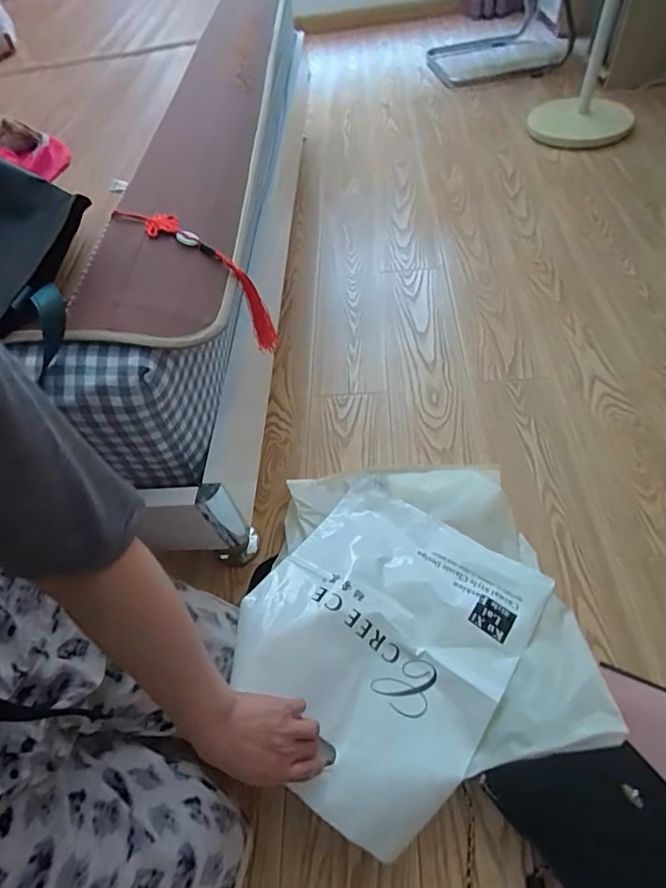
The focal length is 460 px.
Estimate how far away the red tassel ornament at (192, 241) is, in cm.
55.9
